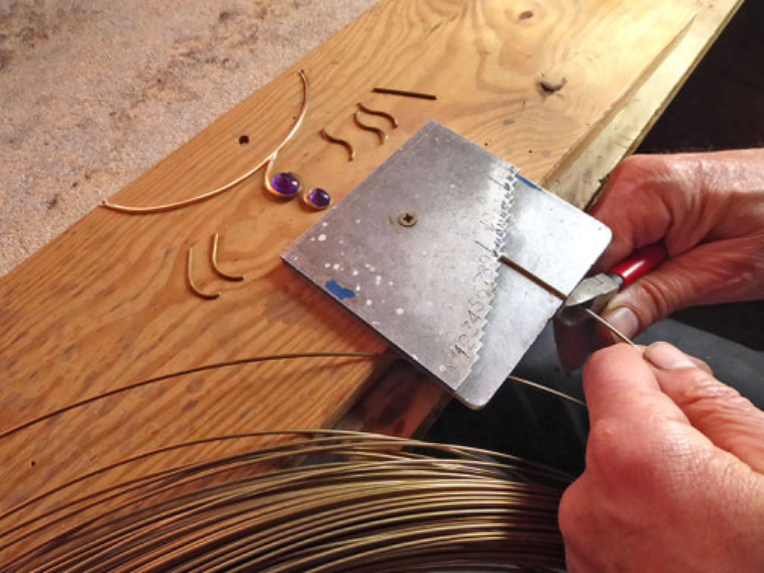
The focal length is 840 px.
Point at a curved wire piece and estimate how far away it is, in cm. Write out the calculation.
Position in the image: (227, 185)
Endpoints: (120, 212), (306, 112)
Size in pixels = √((306 − 120)² + (212 − 112)²) = 211 px
Physical size ≈ 7.5 cm
Depth = focal length × physical size ÷ size in pixels = 840 × 7.5 ÷ 211 = 29.9 cm
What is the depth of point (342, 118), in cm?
32.2
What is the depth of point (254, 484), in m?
0.250
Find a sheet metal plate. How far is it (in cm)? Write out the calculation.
Position in the image: (450, 259)
Endpoints: (310, 229), (577, 283)
Size in pixels = √((577 − 310)² + (283 − 229)²) = 272 px
Physical size ≈ 9.1 cm
Depth = focal length × physical size ÷ size in pixels = 840 × 9.1 ÷ 272 = 28.1 cm
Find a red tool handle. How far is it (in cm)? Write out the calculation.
Position in the image: (640, 263)
Endpoints: (618, 275), (664, 247)
Size in pixels = √((664 − 618)² + (275 − 247)²) = 54 px
Physical size ≈ 2.0 cm
Depth = focal length × physical size ÷ size in pixels = 840 × 2.0 ÷ 54 = 31.1 cm
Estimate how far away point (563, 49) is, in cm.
34.4
